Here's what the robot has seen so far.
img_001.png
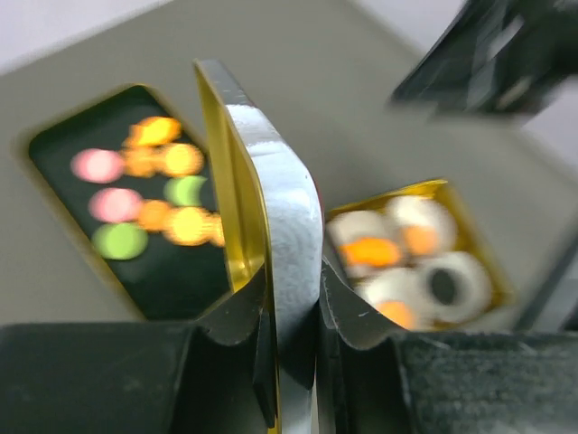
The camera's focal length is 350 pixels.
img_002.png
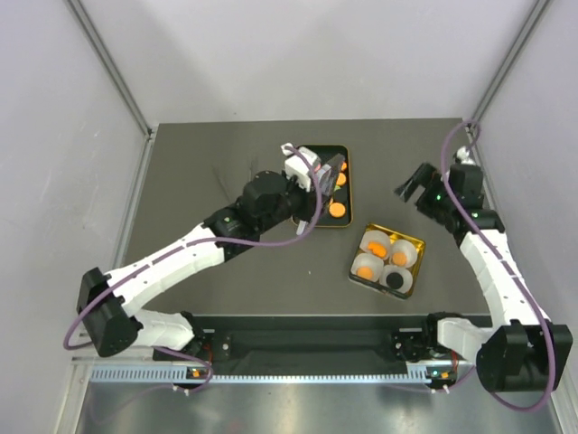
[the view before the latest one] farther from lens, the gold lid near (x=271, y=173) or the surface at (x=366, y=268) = surface at (x=366, y=268)
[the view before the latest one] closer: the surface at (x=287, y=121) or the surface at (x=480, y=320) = surface at (x=480, y=320)
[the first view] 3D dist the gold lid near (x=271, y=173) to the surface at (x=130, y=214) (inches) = 14.4
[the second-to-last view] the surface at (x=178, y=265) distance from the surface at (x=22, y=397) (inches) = 15.3
